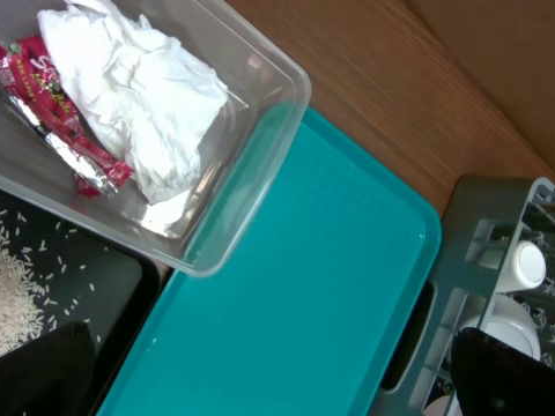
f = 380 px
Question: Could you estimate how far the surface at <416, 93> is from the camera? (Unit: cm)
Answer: 49.6 centimetres

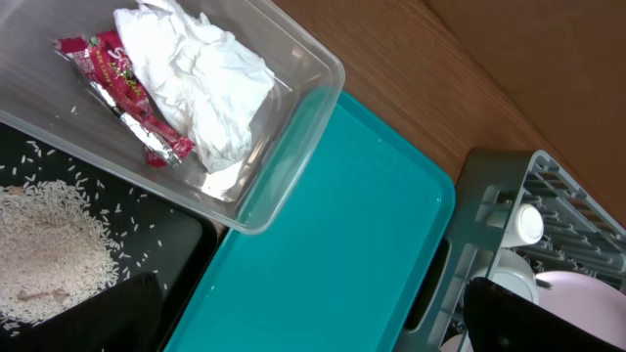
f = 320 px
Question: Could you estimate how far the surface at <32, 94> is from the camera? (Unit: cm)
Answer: 28.3 centimetres

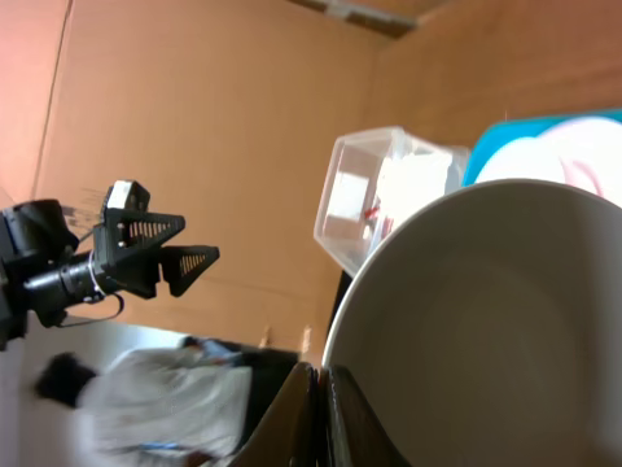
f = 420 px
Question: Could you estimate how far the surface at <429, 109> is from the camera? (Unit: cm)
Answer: 65.0 centimetres

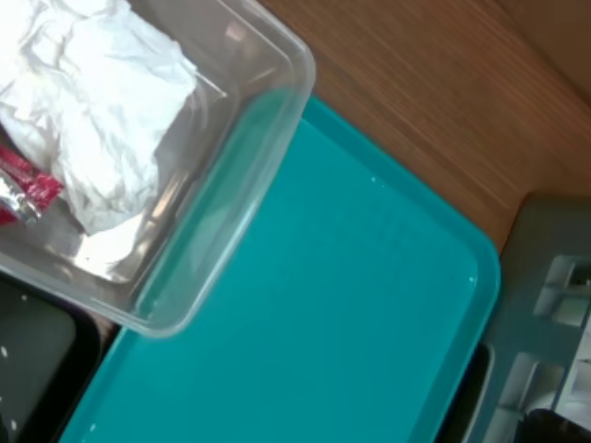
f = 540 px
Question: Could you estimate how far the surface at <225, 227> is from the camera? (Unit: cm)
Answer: 29.5 centimetres

